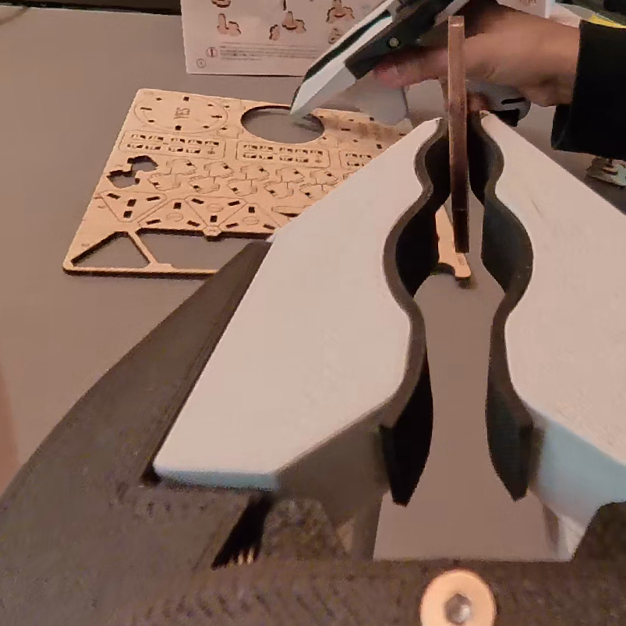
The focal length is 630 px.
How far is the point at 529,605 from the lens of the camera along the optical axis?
5.4cm

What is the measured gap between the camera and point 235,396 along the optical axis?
8.0 cm

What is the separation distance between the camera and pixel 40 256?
0.30m

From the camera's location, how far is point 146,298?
28.6cm

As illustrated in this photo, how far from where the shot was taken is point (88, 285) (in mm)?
290

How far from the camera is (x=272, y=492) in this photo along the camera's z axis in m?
0.07

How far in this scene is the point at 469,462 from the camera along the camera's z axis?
0.786ft

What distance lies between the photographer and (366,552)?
21.1 cm

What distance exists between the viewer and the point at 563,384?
72 mm
